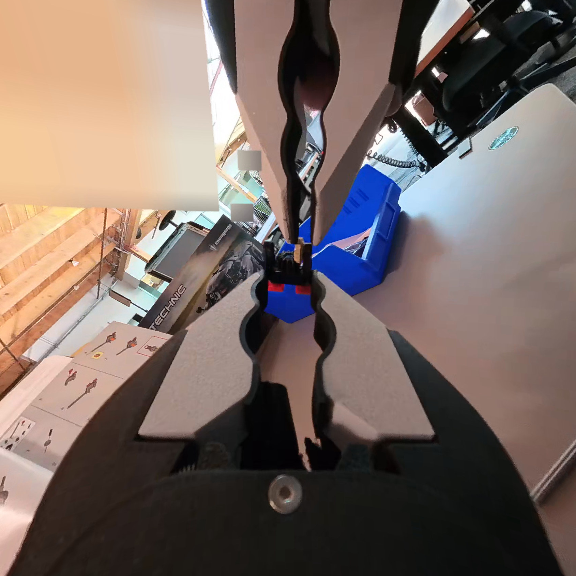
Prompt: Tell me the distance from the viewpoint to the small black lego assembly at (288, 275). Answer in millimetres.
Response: Estimated at 144 mm.

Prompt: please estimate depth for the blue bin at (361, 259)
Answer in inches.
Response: Somewhere near 14.8 in.

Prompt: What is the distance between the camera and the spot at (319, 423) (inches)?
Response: Its depth is about 3.0 in.

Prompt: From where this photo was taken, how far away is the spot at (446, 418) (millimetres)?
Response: I'd estimate 64 mm.

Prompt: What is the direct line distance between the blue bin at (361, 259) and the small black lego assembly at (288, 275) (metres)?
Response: They're about 0.255 m apart.

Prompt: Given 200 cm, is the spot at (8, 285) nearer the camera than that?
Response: no

